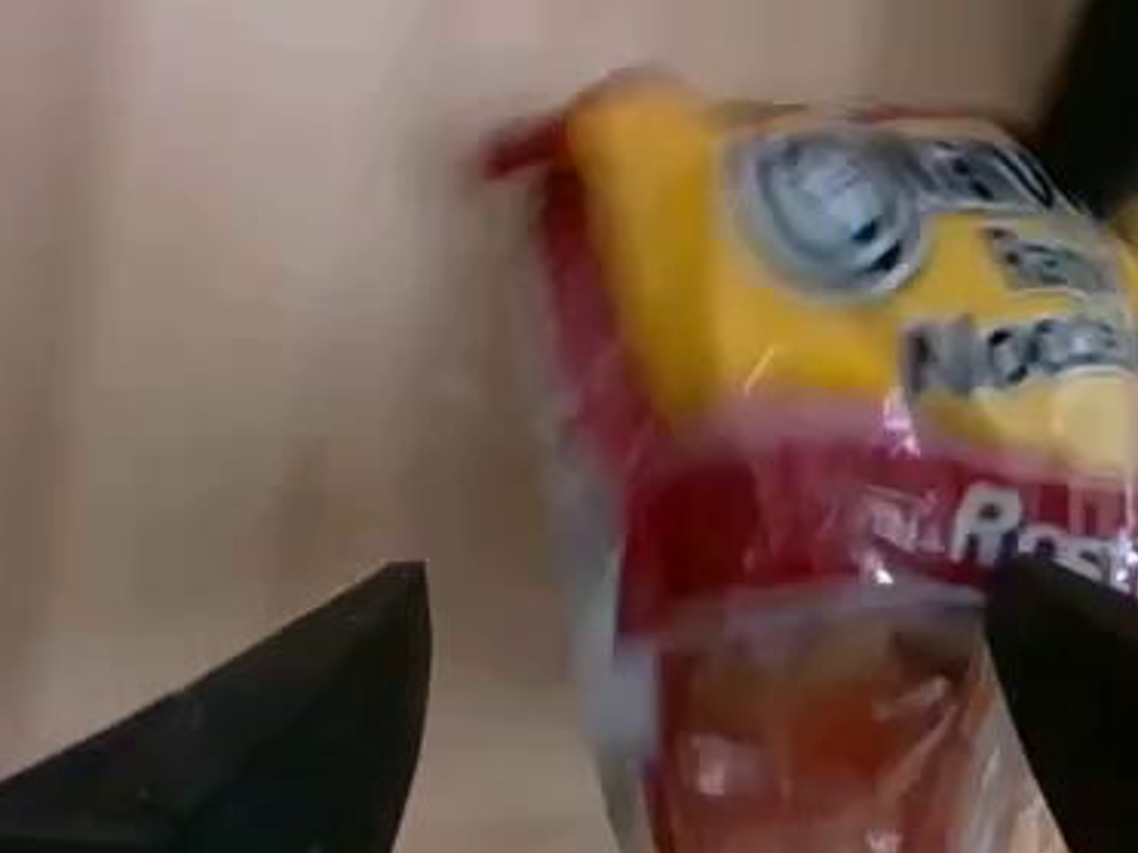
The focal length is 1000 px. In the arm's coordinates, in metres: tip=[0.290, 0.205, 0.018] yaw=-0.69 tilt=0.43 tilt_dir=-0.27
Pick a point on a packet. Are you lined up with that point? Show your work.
Packet: pixel (872, 360)
Spot straight below the gripper: (719, 616)
Offset right in the image ≈ 0.018 m
Offset up in the image ≈ 0.027 m
Image right, in the arm's axes = (cos(yaw), sin(yaw)) = (cos(-0.69), sin(-0.69)) = (0.771, -0.637)
Image up, in the arm's axes = (-sin(yaw), cos(yaw)) = (0.637, 0.771)
Move = offset right × image right + offset up × image up = 0.018 × (0.771, -0.637) + 0.027 × (0.637, 0.771) = (0.031, 0.009) m
Target = tip + move = (0.290, 0.205) + (0.031, 0.009) = (0.321, 0.214) m
Length of the move = √(0.031² + 0.009²) = 0.032 m
Lined up (within 0.02 m)? 0.032 ≥ 0.02, so no
